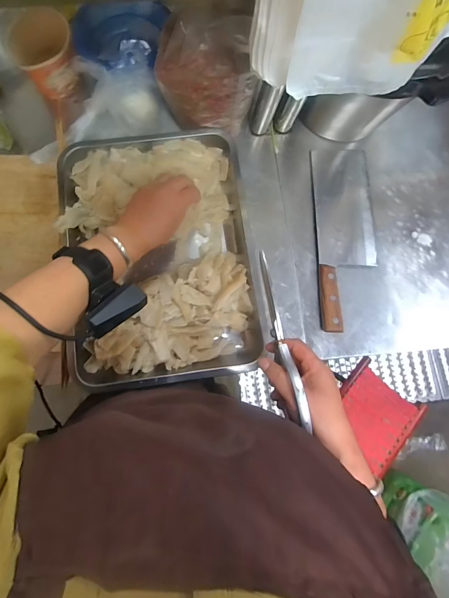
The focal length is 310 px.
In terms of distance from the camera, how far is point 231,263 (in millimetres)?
513

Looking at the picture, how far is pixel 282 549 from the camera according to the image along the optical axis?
20.5 cm

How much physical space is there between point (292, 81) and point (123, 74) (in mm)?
307

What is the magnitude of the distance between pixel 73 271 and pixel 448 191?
0.673 meters

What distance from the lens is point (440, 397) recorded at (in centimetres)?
149.7

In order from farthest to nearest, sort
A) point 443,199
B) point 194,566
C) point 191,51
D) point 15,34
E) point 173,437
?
point 443,199 > point 15,34 > point 191,51 > point 173,437 > point 194,566

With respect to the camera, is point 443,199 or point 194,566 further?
point 443,199

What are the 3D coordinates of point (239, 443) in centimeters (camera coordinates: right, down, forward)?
(0.9, 11.1, 26.4)

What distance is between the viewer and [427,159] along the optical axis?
2.085 ft

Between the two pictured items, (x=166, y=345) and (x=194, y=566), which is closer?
(x=194, y=566)

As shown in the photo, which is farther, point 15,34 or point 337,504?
point 15,34

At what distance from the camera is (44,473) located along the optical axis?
0.627ft

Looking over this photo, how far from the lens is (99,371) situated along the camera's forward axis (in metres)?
0.480

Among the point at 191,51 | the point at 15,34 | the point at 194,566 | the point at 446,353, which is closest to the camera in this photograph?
the point at 194,566

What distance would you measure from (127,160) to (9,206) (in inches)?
8.73

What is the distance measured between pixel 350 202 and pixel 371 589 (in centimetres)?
57.2

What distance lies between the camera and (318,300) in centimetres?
58.8

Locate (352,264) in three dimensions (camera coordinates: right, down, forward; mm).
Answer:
(236, -73, 618)

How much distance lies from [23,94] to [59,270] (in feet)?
1.842

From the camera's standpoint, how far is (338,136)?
63.8cm

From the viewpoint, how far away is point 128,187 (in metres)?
0.470

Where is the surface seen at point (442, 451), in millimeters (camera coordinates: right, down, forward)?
(859, 596, 1447)

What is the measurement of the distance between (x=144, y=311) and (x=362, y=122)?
53.4 centimetres
